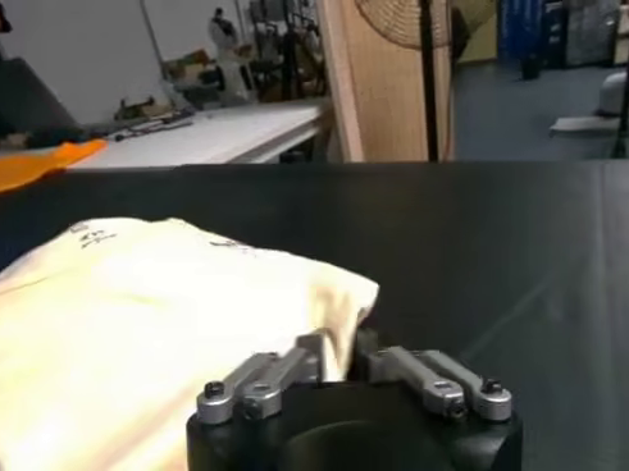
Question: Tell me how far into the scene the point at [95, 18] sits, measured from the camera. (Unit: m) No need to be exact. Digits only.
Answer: 3.38

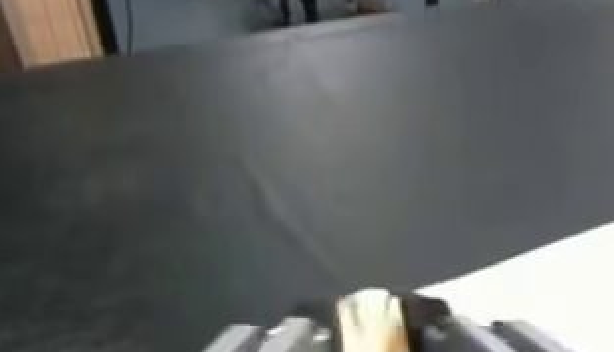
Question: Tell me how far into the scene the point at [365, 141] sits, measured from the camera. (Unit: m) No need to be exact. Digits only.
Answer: 0.43

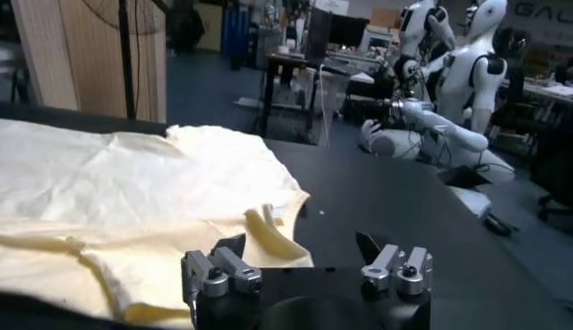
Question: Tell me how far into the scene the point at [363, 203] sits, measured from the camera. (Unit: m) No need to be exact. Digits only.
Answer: 0.42

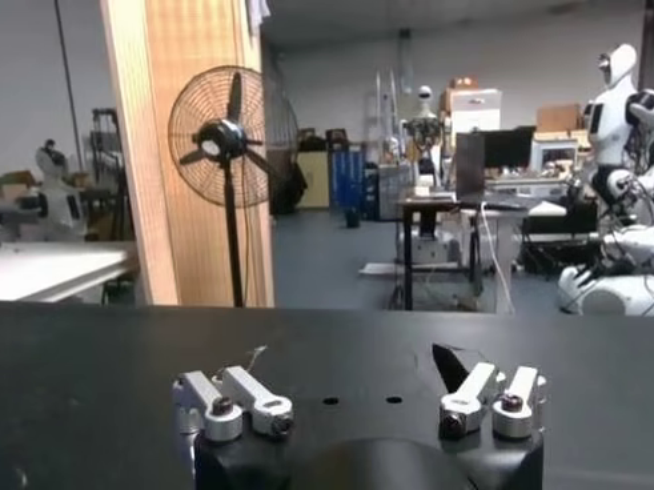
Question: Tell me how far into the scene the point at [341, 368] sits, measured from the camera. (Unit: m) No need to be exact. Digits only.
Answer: 0.49

